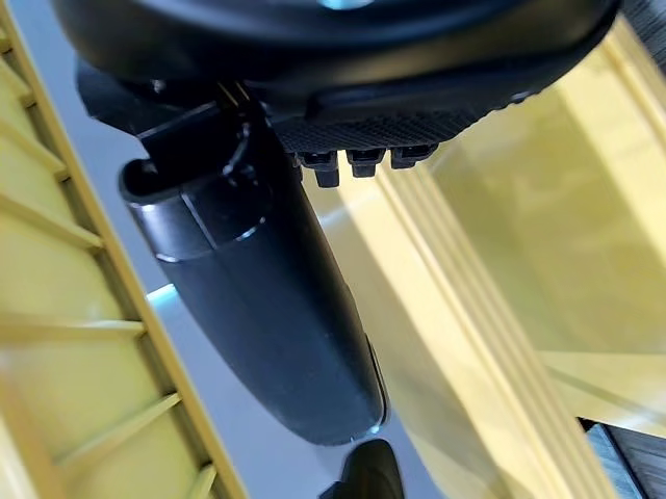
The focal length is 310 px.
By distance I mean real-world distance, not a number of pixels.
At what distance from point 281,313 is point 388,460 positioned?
14.2 centimetres

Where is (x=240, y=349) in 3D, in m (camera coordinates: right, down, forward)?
(-0.022, 0.022, 0.073)

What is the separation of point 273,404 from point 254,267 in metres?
0.049

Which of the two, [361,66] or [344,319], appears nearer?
[361,66]

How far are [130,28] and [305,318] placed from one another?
58 mm

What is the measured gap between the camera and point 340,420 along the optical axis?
0.313 ft

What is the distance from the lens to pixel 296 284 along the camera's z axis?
0.067m

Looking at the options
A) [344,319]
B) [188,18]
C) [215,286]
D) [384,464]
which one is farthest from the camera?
[384,464]

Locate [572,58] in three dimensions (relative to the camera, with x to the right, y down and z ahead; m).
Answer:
(0.039, -0.032, 0.051)

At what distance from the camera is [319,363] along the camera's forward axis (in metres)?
0.080

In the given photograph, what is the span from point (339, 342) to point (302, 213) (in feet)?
0.120

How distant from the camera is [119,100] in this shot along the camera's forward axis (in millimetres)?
52

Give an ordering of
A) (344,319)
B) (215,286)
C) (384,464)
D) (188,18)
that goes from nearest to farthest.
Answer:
(188,18)
(215,286)
(344,319)
(384,464)

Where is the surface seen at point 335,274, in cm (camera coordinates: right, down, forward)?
(0.1, 0.4, 8.1)

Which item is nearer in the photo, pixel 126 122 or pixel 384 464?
pixel 126 122

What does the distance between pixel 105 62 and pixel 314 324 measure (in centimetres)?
6.1

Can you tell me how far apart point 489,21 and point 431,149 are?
6.6 cm

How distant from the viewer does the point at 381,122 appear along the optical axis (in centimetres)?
6.5

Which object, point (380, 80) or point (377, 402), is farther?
point (377, 402)

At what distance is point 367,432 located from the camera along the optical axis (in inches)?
4.16

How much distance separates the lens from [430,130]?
0.232 ft

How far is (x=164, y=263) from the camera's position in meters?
0.063

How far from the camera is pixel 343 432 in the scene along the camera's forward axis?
0.100 meters
